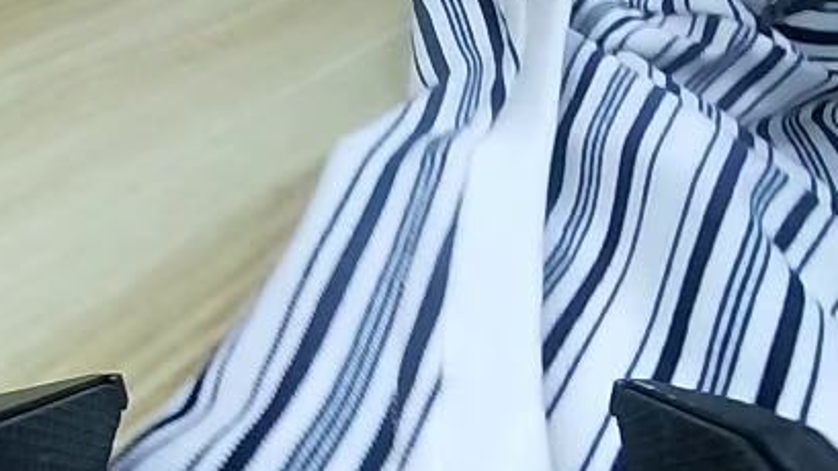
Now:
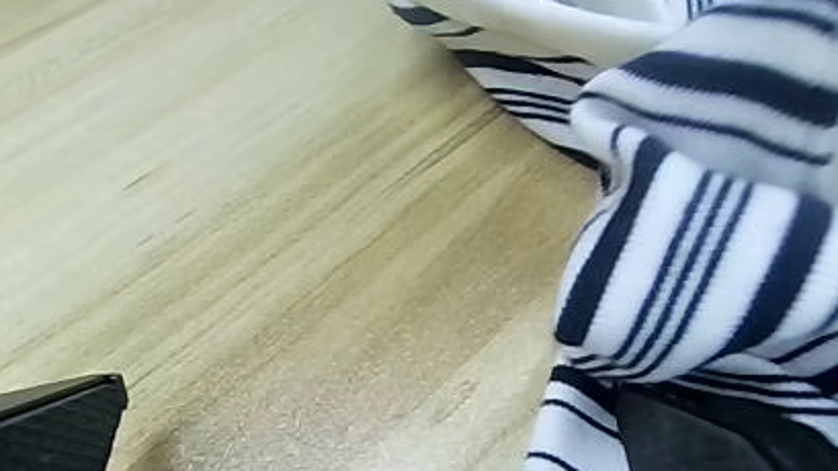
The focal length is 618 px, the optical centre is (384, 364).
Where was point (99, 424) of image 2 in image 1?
on the gripper
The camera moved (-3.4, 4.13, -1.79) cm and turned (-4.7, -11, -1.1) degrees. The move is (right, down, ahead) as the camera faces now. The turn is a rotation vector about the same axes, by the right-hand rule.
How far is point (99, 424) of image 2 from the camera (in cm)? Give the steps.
Match in image 1: it moves with the camera, so can't triangulate
Depth ~ 8.6 cm
